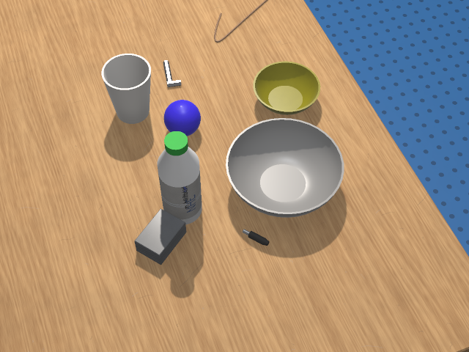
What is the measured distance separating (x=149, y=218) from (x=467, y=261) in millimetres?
451

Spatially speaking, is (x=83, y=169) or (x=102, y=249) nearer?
(x=102, y=249)

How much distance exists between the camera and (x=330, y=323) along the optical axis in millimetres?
959

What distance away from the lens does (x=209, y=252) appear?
1.019 metres

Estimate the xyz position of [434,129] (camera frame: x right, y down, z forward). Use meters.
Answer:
(0.629, -0.146, 2.286)

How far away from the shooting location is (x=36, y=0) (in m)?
1.311

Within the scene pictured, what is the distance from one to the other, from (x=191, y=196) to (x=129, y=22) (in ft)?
1.417

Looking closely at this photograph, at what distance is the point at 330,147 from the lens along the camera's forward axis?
107.3cm

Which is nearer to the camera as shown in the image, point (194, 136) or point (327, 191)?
point (327, 191)

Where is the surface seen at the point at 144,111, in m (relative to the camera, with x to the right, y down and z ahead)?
(-0.140, -0.100, 1.137)

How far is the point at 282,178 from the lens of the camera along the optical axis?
108.6 centimetres

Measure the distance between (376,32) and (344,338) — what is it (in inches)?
69.61

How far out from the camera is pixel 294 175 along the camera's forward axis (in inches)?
42.89

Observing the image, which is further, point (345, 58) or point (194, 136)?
point (345, 58)

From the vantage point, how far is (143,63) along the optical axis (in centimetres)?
110.6

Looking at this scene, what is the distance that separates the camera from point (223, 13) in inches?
50.93

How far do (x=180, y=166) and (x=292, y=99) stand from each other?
0.305 metres
